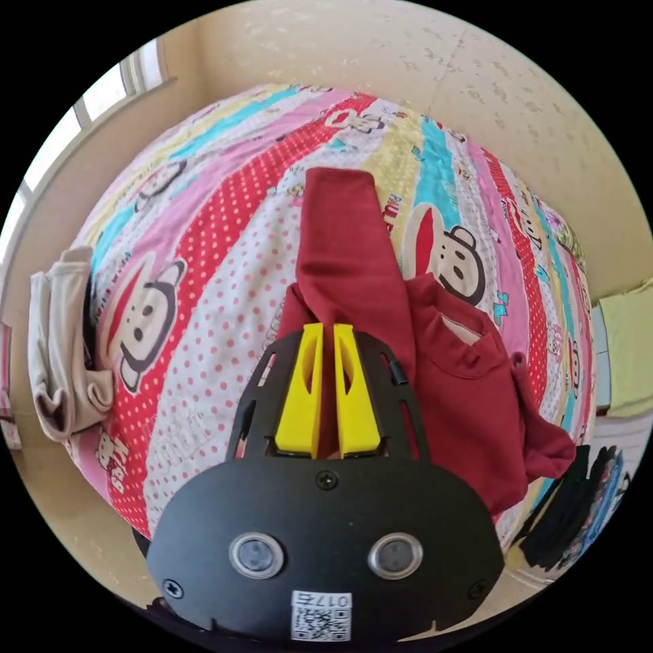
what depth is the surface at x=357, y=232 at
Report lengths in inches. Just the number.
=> 9.3
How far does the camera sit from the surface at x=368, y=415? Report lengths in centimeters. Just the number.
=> 6.8
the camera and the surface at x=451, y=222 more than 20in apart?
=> no
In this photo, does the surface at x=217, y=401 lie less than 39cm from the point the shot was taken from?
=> yes
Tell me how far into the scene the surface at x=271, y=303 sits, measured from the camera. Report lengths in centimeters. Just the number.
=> 21.4
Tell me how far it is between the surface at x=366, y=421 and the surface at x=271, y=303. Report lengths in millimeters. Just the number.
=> 181
